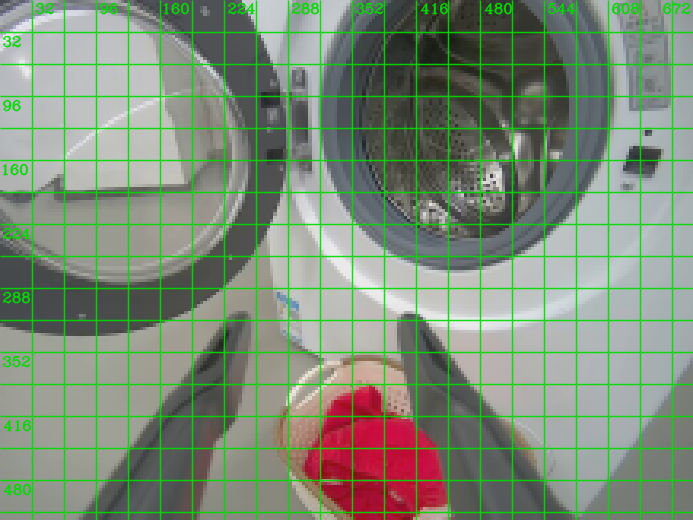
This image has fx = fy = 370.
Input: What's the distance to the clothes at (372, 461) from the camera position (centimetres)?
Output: 44.9
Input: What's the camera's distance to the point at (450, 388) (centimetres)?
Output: 8.1
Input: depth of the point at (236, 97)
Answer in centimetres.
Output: 48.1
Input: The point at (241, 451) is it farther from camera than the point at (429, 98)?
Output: No.
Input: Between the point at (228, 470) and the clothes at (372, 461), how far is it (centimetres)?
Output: 26.7
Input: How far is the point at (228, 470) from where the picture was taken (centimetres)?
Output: 56.0
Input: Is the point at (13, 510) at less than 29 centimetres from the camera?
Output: No.
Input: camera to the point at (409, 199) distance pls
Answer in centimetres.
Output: 86.4
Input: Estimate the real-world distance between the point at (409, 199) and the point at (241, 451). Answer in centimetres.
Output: 62.3
